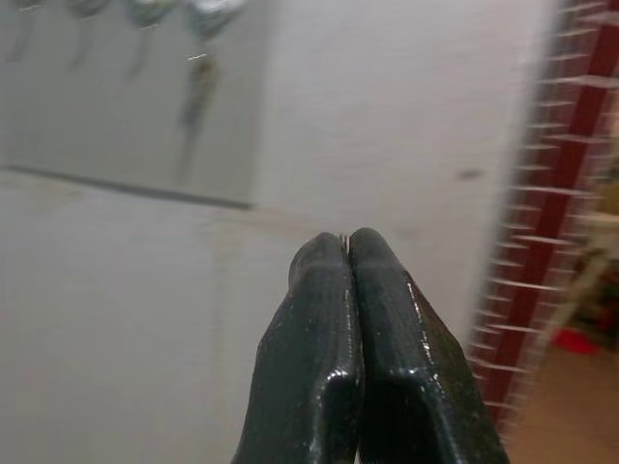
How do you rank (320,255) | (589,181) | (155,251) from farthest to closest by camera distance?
1. (155,251)
2. (589,181)
3. (320,255)

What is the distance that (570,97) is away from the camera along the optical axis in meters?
0.366

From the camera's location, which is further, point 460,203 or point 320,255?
point 460,203

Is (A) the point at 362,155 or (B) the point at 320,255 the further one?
(A) the point at 362,155

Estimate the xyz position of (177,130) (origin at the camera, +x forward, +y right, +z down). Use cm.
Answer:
(42.4, -14.5, -10.6)

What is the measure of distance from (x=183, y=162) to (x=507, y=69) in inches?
13.74

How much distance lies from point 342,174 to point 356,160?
0.80 inches

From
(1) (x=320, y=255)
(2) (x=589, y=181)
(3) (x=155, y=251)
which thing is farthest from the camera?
(3) (x=155, y=251)

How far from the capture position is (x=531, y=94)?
1.260 feet

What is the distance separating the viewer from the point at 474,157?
40.5 centimetres

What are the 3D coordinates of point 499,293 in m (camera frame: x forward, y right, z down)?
(0.429, 0.209, 0.073)

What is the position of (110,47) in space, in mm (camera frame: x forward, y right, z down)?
(410, -211, -189)

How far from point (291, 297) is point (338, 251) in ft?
0.060

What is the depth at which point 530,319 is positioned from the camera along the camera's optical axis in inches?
16.34

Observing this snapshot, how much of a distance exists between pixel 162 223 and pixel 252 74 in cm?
20.2

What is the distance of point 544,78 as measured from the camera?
0.378 meters

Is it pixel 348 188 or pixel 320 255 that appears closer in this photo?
pixel 320 255

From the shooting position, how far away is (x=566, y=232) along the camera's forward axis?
0.385 metres

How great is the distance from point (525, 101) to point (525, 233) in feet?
0.439

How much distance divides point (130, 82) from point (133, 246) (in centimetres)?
19.0

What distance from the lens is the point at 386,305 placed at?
0.219ft

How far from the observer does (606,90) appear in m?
0.347

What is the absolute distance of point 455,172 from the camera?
0.411 m
